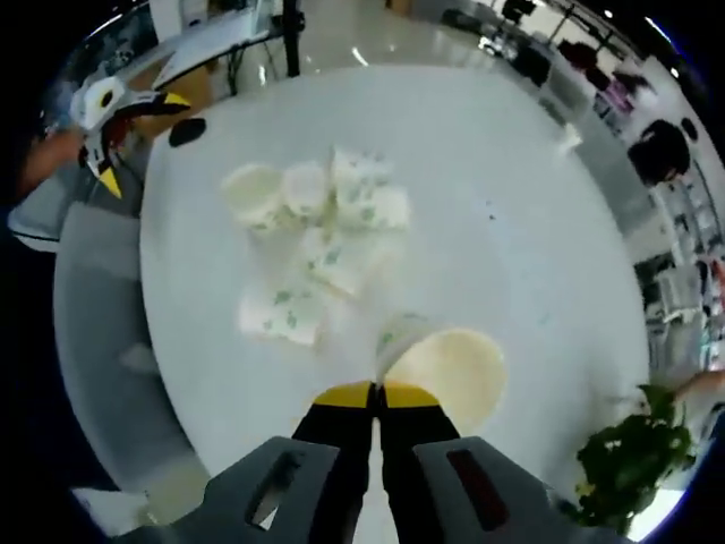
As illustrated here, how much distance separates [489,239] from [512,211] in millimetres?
95

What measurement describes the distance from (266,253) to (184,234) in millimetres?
160

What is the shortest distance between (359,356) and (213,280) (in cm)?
22.5

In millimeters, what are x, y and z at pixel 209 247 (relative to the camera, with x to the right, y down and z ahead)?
(-242, -41, 289)

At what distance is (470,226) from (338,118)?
31.2cm

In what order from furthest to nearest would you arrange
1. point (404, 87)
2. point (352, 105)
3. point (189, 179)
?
1. point (404, 87)
2. point (352, 105)
3. point (189, 179)

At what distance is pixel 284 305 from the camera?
0.775 ft

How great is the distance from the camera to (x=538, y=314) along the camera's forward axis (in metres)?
0.340

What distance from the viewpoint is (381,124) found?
38.9cm

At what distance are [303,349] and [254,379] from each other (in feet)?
0.260

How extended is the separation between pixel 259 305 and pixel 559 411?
0.550 metres

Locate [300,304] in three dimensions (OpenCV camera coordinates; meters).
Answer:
(-0.077, 0.029, 0.240)

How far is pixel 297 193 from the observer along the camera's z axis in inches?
9.64

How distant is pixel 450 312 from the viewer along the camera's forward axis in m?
0.317

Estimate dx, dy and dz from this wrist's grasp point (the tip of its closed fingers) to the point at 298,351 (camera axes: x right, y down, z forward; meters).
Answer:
(-0.106, 0.039, 0.149)

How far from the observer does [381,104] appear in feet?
1.333

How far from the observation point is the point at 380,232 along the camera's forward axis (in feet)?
1.022

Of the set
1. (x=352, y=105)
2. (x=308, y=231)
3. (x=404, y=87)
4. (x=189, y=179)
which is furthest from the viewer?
(x=404, y=87)

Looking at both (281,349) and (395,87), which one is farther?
(395,87)

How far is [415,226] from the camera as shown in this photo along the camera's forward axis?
0.341 meters

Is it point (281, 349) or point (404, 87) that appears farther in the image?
point (404, 87)

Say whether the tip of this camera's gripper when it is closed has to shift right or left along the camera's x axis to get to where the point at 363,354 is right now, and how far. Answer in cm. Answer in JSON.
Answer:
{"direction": "left", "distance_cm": 2.6}

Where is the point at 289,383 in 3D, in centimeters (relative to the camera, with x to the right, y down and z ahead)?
(-10.7, 13.4, 26.5)

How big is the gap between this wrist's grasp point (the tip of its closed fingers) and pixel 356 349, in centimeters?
16.8

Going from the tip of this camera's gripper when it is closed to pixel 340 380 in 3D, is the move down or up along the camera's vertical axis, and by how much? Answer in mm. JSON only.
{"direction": "down", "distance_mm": 74}

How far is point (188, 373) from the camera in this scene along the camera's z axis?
24.1 centimetres

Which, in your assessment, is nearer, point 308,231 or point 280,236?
point 308,231
